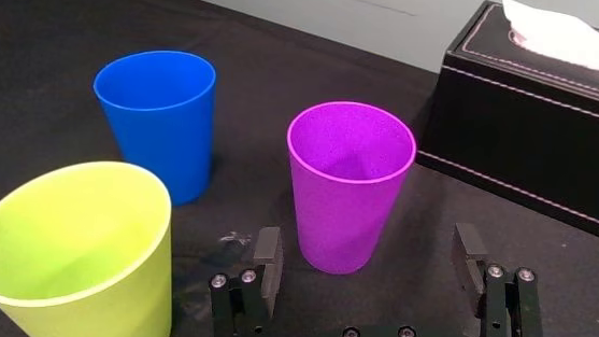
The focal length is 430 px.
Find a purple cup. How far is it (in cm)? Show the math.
Position in the image: (352, 151)
Edges: (346, 101), (365, 263)
Span in pixels = √((365 − 346)² + (263 − 101)²) = 163 px
True span ≈ 9.2 cm
Distance from the camera = focal length × true span ÷ span in pixels = 430 × 9.2 ÷ 163 = 24.3 cm
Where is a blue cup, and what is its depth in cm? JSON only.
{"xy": [156, 96], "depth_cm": 27.3}
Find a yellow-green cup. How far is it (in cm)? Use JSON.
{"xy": [82, 248], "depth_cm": 18.7}
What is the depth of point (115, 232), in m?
0.193
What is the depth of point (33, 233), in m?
0.166
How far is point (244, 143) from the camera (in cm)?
32.3
